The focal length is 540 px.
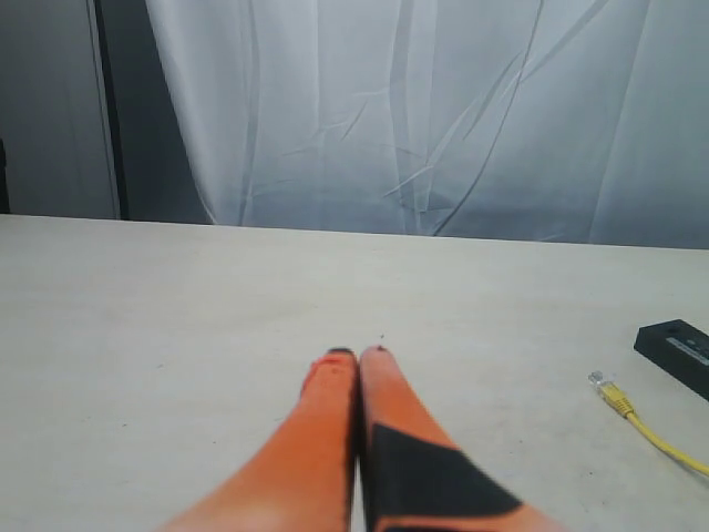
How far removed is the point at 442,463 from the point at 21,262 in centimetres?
62.5

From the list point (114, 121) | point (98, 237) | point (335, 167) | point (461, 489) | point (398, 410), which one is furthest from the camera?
point (114, 121)

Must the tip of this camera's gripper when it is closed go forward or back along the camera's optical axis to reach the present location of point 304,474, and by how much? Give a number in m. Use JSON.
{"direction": "back", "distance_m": 0.049}

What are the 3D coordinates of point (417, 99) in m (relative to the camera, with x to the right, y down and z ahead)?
(0.085, -0.189, 0.724)

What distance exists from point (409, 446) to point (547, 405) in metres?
0.396

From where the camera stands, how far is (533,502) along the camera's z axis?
0.348 metres

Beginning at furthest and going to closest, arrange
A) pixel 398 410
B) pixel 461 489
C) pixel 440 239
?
pixel 440 239, pixel 398 410, pixel 461 489

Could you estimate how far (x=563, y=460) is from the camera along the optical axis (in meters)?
0.381

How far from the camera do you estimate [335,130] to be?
740 millimetres

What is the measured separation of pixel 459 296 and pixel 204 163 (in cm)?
39.1

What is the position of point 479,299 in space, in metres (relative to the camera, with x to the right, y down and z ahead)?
(0.133, 0.061, 0.574)

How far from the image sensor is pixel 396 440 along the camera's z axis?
8.0 cm

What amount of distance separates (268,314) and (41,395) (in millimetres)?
194

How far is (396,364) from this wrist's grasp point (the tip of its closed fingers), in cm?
35.4

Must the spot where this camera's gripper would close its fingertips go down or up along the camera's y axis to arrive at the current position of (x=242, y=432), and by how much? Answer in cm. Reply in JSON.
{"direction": "down", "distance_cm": 10.2}

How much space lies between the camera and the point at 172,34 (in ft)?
2.232

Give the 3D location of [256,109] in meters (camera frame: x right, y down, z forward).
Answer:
(-0.127, -0.175, 0.722)

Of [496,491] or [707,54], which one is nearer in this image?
[496,491]

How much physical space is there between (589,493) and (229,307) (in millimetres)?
337

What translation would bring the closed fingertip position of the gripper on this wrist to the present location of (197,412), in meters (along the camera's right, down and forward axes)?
(-0.114, 0.092, 0.279)

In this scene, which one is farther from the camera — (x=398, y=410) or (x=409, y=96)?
(x=409, y=96)

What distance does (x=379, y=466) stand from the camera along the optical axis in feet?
0.248

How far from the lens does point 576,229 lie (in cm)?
81.4

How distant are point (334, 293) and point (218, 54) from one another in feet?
1.147

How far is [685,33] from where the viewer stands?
0.696 m

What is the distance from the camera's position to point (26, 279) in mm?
551

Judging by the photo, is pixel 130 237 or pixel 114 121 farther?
pixel 114 121
